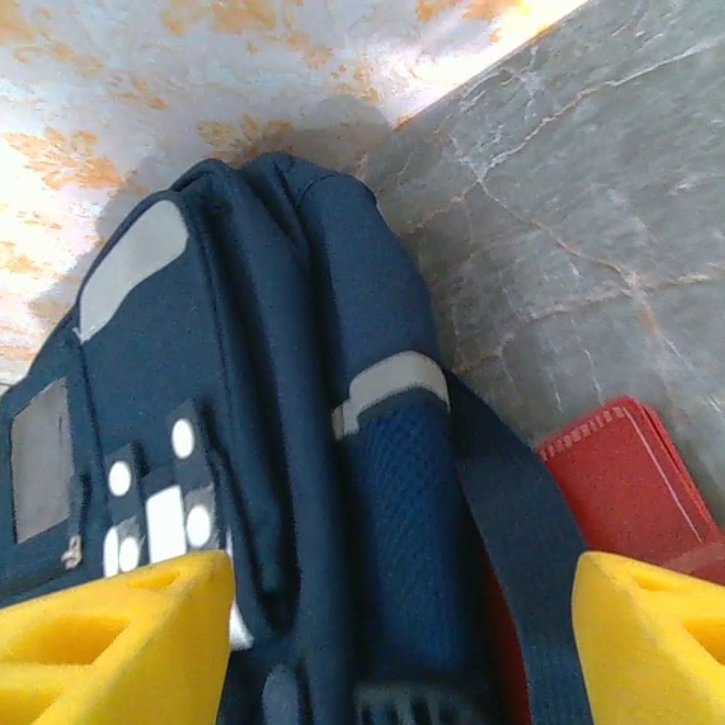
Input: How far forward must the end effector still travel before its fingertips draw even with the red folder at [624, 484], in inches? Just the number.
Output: 2.1
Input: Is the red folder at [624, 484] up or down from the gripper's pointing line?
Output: down
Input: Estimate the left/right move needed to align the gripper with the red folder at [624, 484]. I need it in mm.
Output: 57 right
